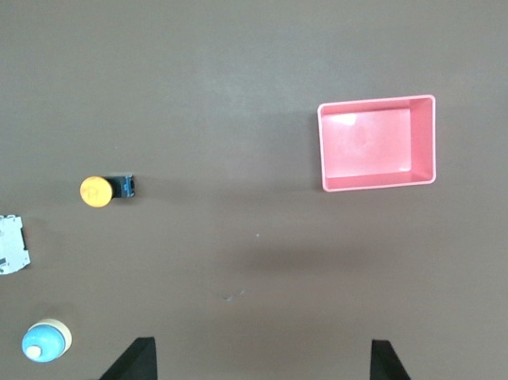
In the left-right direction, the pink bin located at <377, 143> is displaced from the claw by 13.7 cm right.
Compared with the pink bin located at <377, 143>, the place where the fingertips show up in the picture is lower.
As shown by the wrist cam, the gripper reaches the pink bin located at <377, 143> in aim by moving up.
